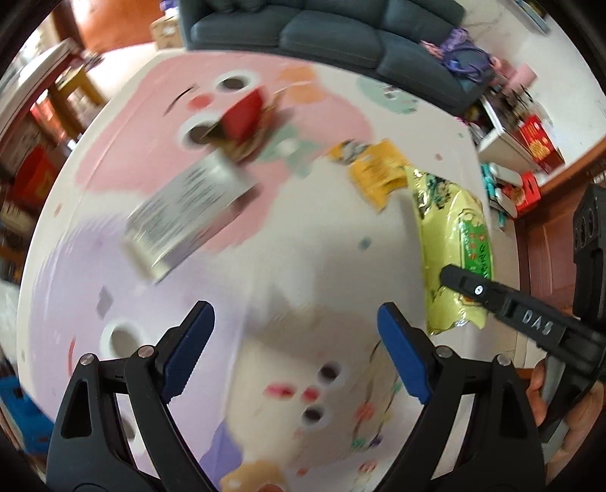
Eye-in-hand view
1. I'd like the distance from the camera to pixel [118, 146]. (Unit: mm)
261
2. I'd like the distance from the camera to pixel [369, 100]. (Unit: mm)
369
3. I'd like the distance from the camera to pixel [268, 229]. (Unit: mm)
250
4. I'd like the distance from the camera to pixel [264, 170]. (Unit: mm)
273
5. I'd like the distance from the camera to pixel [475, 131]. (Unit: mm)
1233
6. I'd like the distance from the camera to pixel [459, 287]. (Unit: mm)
159
